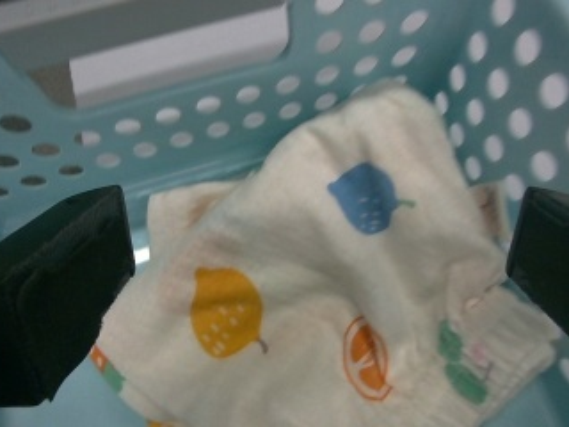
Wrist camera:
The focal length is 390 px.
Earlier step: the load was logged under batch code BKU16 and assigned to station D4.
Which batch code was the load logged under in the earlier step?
BKU16

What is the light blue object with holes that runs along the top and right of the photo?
A plastic basket

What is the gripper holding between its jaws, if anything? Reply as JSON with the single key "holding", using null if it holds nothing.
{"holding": null}

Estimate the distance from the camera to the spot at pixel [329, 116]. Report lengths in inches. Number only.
5.7

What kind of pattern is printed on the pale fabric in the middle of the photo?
It has a colourful pattern of fruit, including a yellow one, a blue one and an orange one.

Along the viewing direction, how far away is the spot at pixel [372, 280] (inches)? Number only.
5.5

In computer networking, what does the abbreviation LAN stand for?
Local area network

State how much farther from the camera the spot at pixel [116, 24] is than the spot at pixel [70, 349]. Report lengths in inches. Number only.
1.6

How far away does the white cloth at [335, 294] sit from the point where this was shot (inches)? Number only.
5.6

